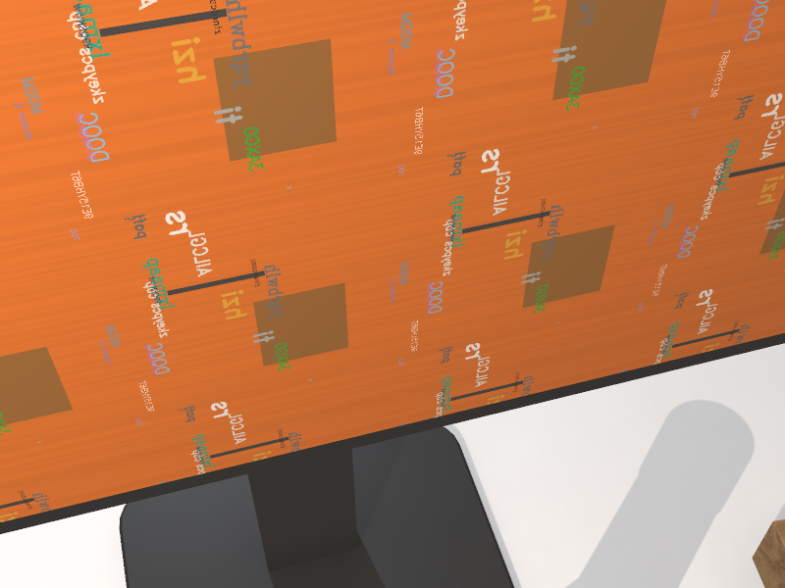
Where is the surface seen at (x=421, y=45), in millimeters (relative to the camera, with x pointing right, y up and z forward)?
(10, 83, 346)

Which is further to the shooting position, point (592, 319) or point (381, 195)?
point (592, 319)

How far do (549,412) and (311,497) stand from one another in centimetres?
20.5

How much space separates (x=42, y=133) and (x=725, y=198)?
285mm

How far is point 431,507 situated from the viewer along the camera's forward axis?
2.112 feet

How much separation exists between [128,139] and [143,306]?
83 mm

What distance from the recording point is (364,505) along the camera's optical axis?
645mm

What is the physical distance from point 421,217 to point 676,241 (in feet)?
0.43

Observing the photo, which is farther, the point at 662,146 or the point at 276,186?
the point at 662,146

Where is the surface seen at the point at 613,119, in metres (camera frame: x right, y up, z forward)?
(0.085, 0.067, 0.397)

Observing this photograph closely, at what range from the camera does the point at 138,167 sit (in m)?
0.35

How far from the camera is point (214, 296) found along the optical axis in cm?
40.9

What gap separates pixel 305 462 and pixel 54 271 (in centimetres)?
20.3

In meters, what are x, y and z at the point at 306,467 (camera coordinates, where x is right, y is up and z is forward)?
(-0.045, -0.091, 0.541)

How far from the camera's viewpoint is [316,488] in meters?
0.56

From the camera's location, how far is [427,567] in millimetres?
618

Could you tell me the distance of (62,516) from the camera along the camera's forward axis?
49.5 centimetres

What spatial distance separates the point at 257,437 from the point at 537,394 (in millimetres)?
145

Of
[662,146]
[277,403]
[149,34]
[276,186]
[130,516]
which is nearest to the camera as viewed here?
[149,34]

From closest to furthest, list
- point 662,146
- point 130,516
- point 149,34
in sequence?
point 149,34, point 662,146, point 130,516

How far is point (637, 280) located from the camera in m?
0.48

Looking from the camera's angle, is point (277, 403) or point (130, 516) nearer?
point (277, 403)

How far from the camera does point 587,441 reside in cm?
68.6
